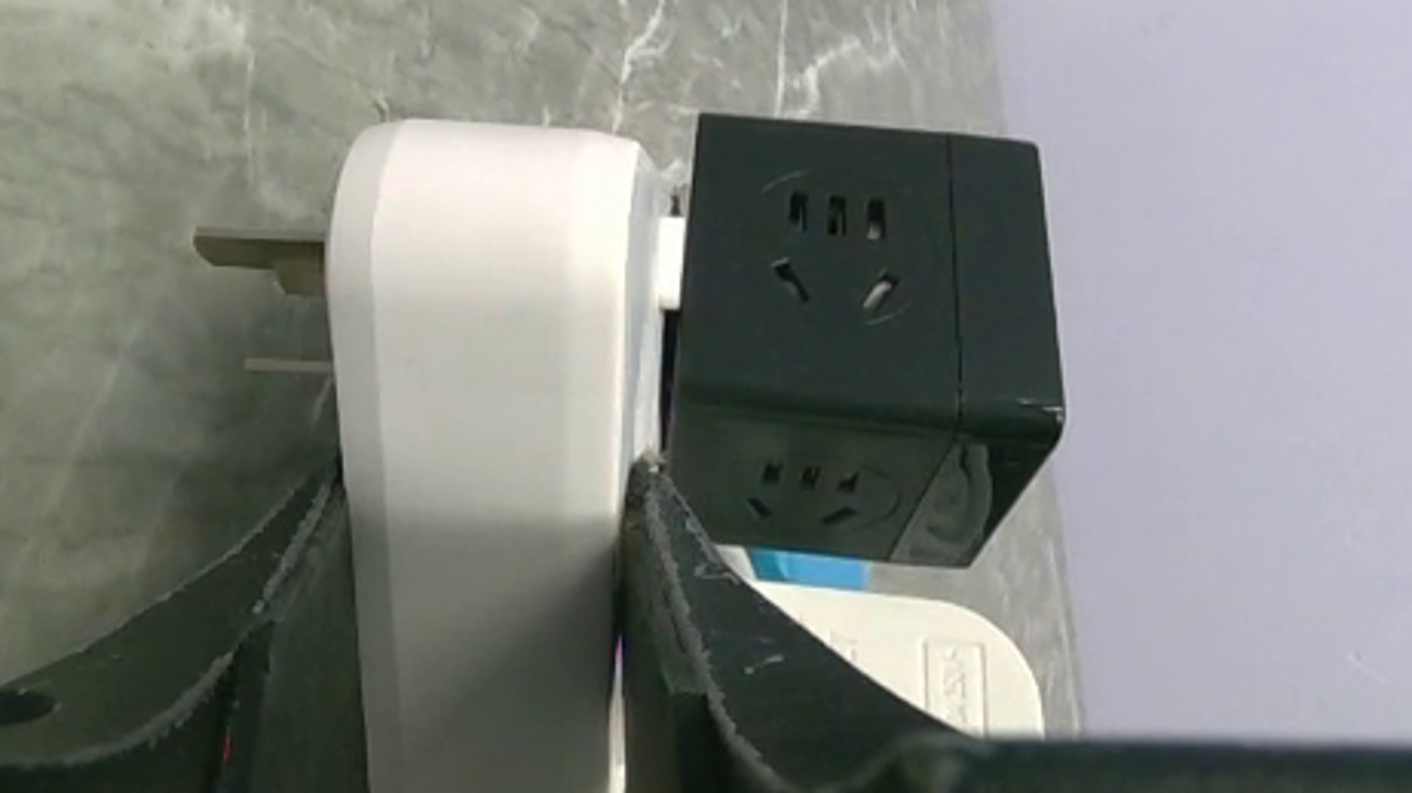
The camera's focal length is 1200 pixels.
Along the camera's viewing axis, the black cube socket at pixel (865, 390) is 0.178 m out.
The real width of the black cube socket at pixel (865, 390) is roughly 0.058 m.
